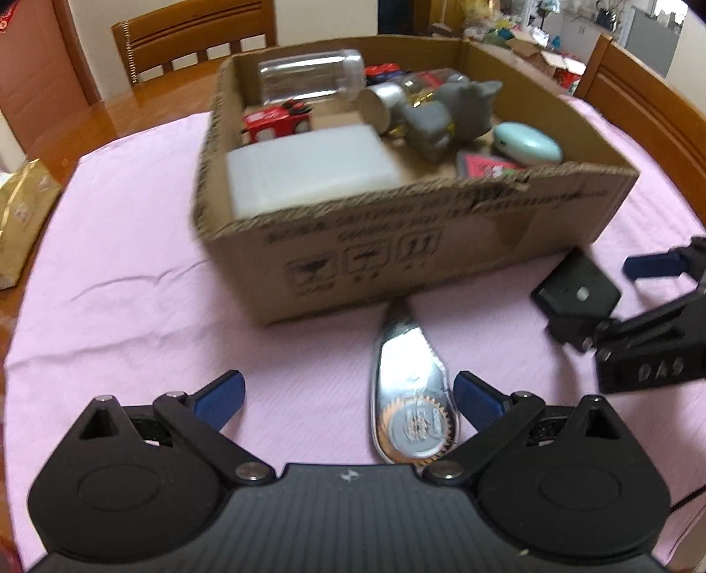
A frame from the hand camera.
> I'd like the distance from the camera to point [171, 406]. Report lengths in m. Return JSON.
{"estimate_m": 0.084}
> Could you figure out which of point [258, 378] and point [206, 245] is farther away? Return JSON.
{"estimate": "point [258, 378]"}
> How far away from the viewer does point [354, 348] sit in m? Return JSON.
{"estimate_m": 0.165}
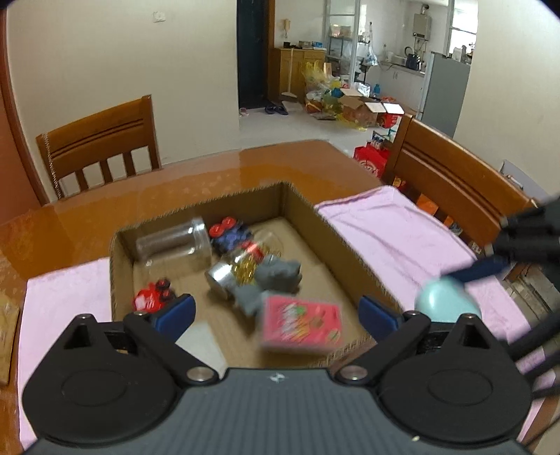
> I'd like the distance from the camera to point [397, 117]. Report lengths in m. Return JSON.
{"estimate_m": 2.913}
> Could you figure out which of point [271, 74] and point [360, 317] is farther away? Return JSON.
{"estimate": "point [271, 74]"}
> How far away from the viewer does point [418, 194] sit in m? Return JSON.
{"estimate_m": 0.560}
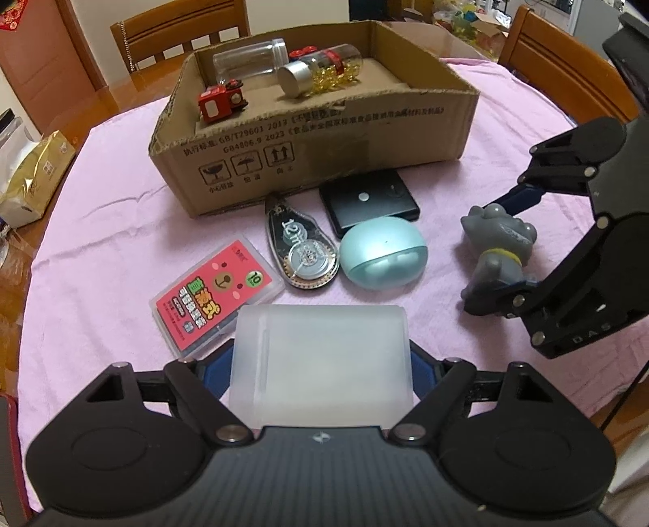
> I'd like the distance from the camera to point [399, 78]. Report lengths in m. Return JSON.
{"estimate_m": 0.302}
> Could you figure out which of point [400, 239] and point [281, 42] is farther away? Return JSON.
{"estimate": "point [281, 42]"}
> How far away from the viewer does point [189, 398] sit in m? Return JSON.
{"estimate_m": 0.071}
